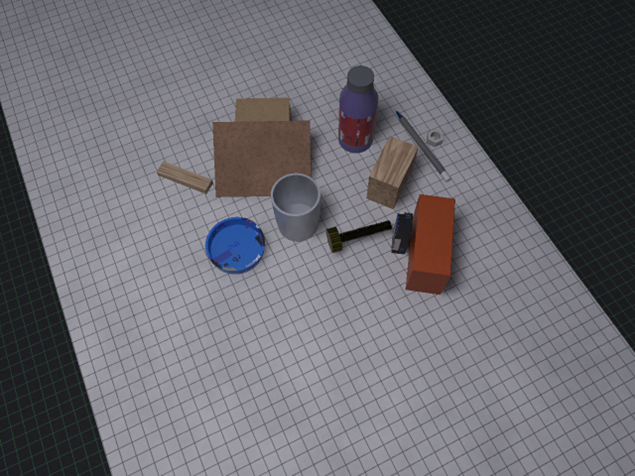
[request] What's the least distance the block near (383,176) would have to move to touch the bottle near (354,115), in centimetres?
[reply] 2.7cm.
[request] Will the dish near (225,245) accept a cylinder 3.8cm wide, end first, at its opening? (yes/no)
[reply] Yes.
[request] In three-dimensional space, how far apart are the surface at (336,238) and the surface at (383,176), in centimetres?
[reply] 9.0cm.
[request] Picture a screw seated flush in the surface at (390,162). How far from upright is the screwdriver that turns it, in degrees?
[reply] 0°.
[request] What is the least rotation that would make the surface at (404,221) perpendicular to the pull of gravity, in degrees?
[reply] 0°.
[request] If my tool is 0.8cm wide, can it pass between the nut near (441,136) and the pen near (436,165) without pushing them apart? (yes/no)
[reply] No.
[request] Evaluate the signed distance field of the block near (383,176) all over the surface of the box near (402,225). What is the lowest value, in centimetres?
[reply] 3.4cm.
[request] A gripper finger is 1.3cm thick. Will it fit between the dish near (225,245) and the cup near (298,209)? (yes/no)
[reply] Yes.
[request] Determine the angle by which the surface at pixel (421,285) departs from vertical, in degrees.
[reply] 0°.
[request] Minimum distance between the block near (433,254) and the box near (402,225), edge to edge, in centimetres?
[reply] 0.4cm.
